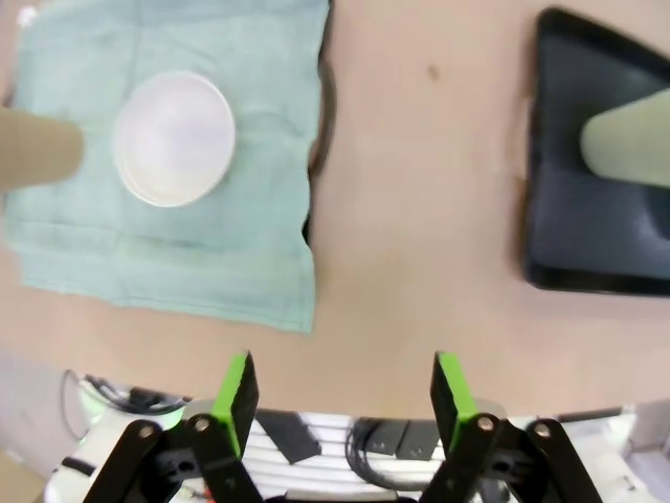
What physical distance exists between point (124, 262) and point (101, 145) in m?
0.13

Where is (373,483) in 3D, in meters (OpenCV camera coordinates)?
(0.057, 0.378, 0.566)

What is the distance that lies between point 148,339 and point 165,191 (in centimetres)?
18.4

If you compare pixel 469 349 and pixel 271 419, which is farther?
pixel 271 419

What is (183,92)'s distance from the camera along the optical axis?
28.6 cm

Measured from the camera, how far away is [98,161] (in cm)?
33.9

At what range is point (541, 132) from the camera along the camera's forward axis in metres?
0.32

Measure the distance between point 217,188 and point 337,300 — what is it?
0.511ft

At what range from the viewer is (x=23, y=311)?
0.38m

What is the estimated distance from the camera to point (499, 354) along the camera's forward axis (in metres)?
0.37

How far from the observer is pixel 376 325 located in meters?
0.37

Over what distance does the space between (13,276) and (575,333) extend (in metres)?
0.70

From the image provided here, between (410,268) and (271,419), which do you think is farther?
(271,419)

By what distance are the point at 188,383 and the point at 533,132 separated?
0.45m

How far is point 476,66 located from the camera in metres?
0.32

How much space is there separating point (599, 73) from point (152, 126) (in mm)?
450

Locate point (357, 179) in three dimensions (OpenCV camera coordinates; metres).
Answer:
(0.016, -0.073, 0.342)

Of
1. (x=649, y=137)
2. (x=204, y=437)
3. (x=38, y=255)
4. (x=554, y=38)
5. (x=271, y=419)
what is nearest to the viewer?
(x=204, y=437)

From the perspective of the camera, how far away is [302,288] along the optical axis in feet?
1.18

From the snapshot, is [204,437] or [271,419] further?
[271,419]

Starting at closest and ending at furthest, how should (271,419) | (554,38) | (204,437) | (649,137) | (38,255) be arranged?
(204,437), (649,137), (554,38), (38,255), (271,419)

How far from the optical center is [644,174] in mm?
237

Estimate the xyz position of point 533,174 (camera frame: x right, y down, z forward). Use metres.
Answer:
(0.185, -0.082, 0.325)
